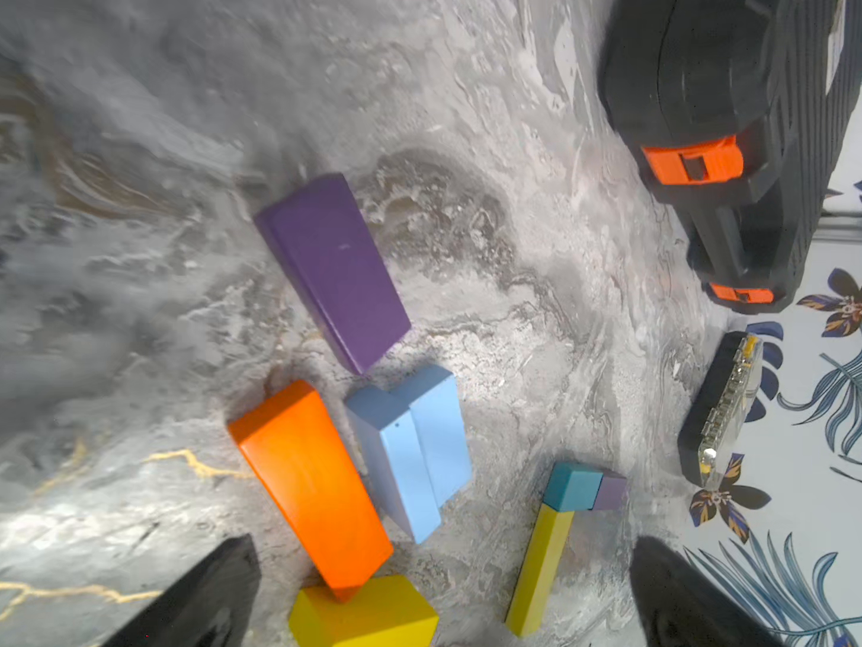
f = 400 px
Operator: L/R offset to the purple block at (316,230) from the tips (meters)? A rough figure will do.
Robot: left: 0.04 meters
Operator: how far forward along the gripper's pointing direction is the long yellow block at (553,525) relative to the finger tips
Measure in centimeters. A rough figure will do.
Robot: 14 centimeters
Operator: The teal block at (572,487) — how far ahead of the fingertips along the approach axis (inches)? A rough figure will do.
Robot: 6 inches
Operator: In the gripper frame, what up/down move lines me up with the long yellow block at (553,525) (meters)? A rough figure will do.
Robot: down: 0.15 meters
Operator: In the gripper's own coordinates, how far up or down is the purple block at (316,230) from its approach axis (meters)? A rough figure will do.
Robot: up: 0.06 meters
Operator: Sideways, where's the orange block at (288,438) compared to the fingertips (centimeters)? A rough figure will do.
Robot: left: 5 centimeters
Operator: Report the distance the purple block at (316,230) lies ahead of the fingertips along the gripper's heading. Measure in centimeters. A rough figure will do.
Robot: 6 centimeters
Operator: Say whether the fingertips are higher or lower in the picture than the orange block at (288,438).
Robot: lower
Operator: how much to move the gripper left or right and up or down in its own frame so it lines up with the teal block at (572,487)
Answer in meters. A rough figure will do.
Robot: right: 0.10 meters, down: 0.14 meters
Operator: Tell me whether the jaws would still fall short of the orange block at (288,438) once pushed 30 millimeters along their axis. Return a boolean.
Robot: true
